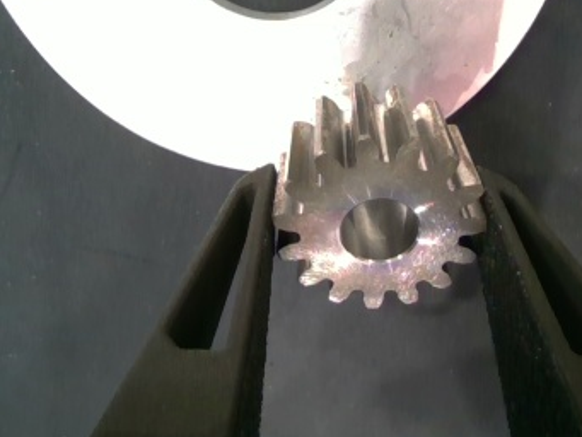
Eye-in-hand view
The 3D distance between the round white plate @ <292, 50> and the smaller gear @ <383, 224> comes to 2in.
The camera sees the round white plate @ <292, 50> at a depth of 6in.
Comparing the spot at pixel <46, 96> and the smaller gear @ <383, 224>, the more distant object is the spot at pixel <46, 96>.
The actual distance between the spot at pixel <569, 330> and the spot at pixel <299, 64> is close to 4in.
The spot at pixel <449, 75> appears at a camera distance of 6in.
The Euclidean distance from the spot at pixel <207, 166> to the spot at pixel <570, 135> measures 4in.
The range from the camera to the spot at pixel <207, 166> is 7in.
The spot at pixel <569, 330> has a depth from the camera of 3in.
